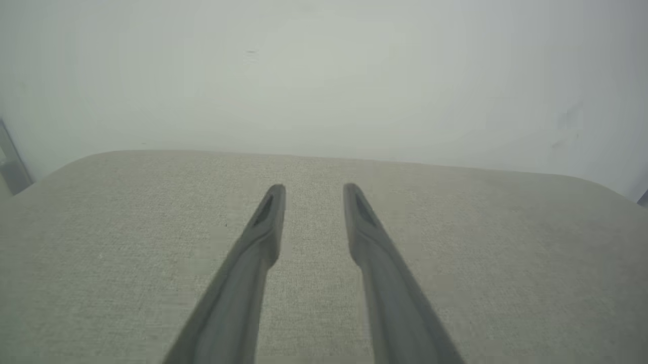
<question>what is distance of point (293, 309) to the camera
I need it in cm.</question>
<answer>20.2 cm.</answer>
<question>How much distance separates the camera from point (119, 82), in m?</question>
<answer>0.523 m.</answer>
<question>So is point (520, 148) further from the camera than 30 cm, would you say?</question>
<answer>Yep.</answer>
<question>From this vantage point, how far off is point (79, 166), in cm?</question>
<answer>37.3 cm.</answer>
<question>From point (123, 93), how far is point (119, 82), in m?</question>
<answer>0.024 m.</answer>
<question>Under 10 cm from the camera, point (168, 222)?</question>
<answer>Nope.</answer>
